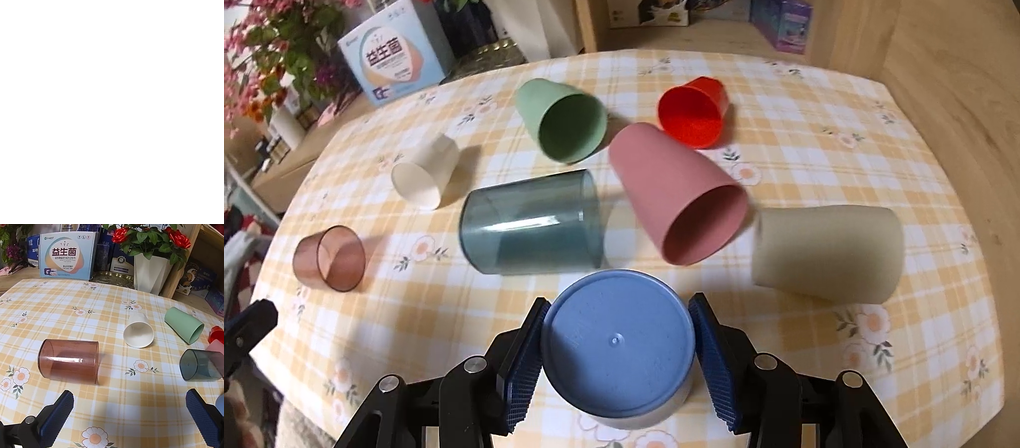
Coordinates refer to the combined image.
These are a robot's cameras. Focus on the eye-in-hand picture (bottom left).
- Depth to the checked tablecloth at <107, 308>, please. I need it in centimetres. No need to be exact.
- ~40 centimetres
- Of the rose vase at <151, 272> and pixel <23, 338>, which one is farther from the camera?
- the rose vase at <151, 272>
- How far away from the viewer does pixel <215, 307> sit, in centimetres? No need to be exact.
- ~64 centimetres
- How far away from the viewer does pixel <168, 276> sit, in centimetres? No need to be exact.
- ~52 centimetres
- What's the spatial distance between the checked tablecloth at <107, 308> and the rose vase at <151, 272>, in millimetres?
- ~246 millimetres
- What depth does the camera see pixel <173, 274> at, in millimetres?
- ~480 millimetres
